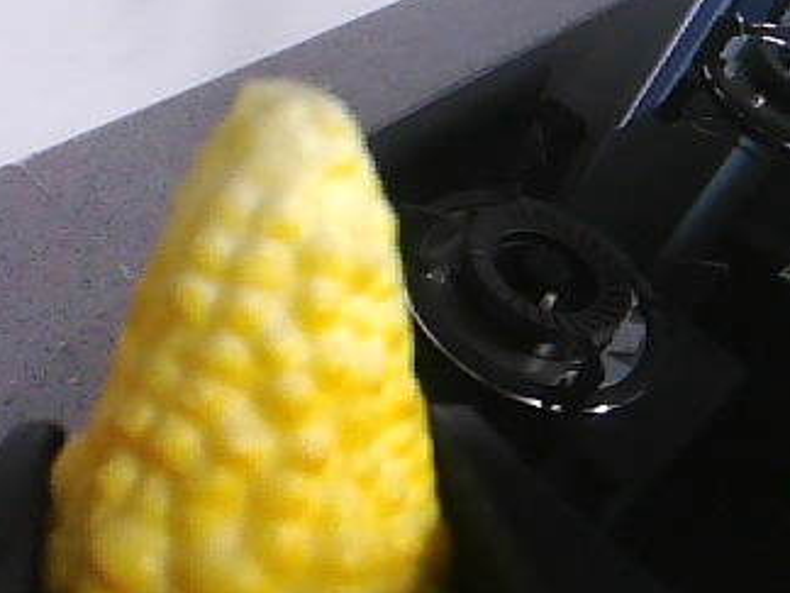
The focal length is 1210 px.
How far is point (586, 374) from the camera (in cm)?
72.7
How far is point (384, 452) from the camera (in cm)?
9.6
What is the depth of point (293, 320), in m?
0.094
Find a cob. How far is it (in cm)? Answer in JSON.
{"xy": [252, 486], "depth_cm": 9.2}
